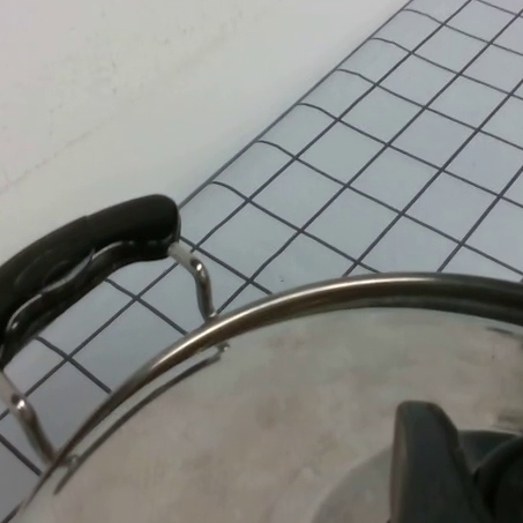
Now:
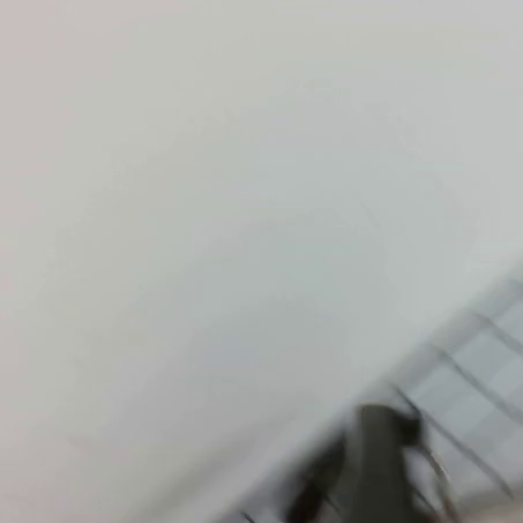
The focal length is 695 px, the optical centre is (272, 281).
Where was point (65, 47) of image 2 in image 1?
out of view
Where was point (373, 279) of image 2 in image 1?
[112, 70]
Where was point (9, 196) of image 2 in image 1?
out of view
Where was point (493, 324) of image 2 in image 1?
[280, 146]
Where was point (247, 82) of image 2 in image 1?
out of view
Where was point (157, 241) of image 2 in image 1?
out of view
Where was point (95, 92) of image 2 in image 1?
out of view
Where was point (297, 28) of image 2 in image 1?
out of view
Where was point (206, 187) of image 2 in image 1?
out of view
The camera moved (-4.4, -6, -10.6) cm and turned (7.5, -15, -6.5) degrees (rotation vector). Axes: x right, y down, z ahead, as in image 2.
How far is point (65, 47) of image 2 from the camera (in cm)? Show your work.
Same point in image 1: out of view, so can't triangulate
Depth by eye: about 27.2 cm
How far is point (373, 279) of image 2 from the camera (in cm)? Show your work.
Same point in image 1: (112, 70)
Lens distortion: small
Corrected for the turn = (112, 70) rotated by (-7.5, 15, 6.5) degrees = (317, 164)
Parallax in y = 164 - 279 = -115 px
Pixels from centre = 164 - 281 = -117 px
Depth = (focal length * move down - pixels from centre * move ahead) / parallax = (695 * (-6) - (-117) * (-10.6)) / (-115) = (-4170 - 1240.2) / (-115) = -5410.2 / (-115) = 47.0 cm
